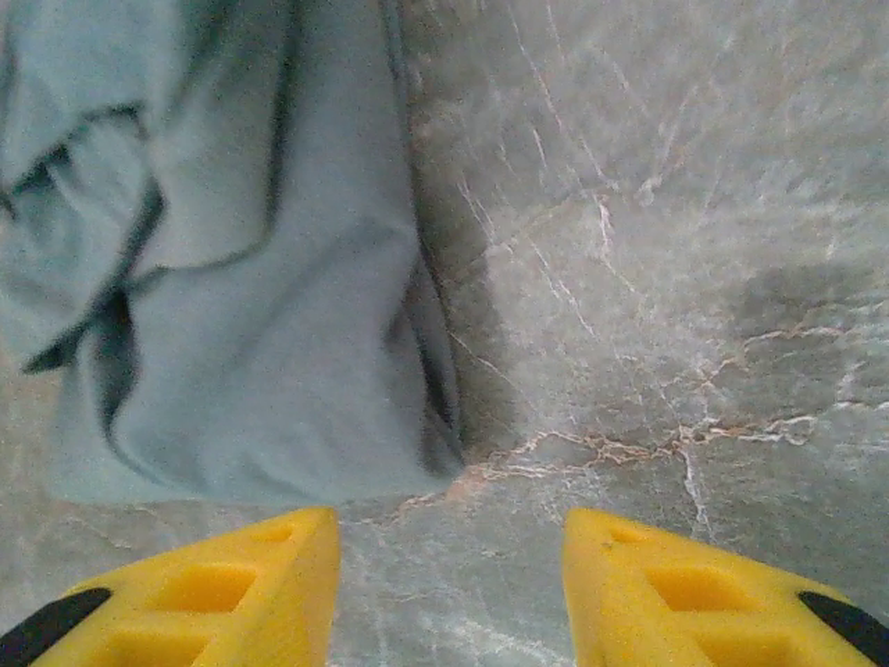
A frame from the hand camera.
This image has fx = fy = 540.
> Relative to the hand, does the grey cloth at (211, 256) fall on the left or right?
left
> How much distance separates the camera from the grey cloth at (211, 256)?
14.5 cm
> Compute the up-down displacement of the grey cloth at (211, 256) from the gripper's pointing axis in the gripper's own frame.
up by 2.6 cm
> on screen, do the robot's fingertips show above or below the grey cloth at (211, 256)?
below
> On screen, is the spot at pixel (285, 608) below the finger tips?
yes
